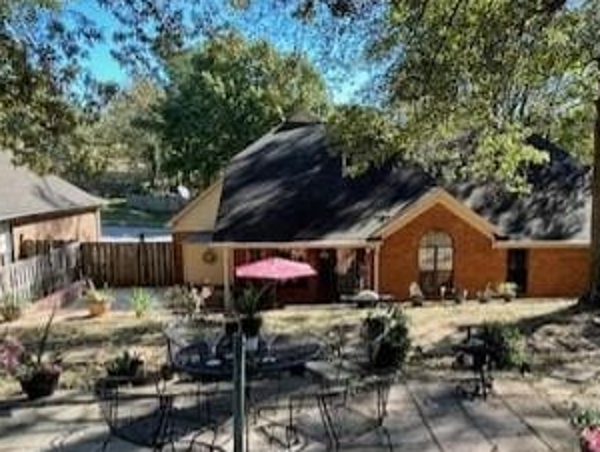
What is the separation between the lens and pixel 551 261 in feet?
54.3

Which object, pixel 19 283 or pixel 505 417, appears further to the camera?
pixel 19 283

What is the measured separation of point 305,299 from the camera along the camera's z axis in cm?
1756

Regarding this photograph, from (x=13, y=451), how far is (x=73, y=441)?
18.5 inches

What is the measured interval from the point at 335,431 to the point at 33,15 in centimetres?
818

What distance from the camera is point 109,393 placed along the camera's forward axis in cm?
687

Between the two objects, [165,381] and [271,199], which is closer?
[165,381]

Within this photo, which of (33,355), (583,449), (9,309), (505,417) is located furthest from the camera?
(9,309)

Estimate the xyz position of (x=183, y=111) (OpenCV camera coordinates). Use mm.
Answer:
(-6620, -6843, 36776)

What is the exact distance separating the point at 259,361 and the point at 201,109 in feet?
105

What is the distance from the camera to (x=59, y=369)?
746 cm

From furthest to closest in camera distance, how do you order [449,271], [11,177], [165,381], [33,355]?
[11,177]
[449,271]
[33,355]
[165,381]

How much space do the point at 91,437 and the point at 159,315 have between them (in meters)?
7.84

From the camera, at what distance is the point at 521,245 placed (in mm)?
16294

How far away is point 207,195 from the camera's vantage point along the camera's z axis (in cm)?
2265

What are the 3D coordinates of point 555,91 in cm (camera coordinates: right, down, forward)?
(639, -337, 1346)

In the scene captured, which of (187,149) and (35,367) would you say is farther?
(187,149)

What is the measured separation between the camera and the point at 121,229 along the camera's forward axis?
154ft

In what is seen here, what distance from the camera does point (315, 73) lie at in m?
10.9

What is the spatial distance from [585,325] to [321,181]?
35.8 ft

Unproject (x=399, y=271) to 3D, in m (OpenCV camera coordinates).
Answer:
(3.03, 1.36, 16.68)

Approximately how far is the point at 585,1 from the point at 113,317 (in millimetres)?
12243

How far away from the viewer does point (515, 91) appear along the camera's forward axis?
12.0 meters
